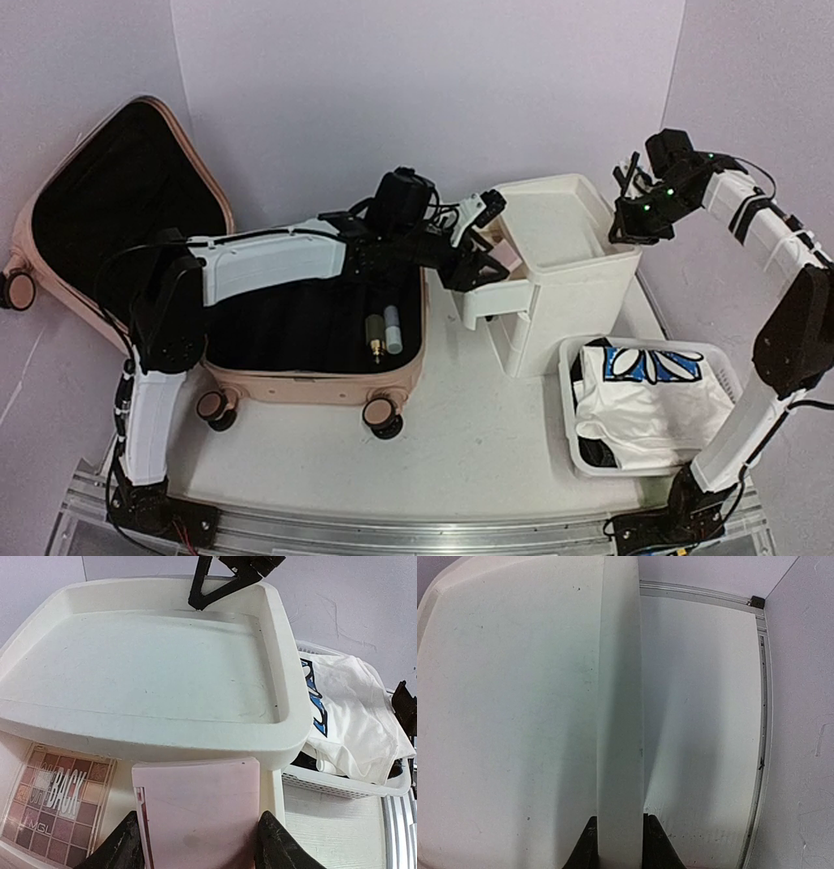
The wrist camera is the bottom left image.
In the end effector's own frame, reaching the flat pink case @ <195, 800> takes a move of 2 millimetres to the left, 24 millimetres up and 6 millimetres back.
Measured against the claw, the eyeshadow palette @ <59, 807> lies left.
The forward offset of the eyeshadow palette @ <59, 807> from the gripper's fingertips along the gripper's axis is 35 millimetres.
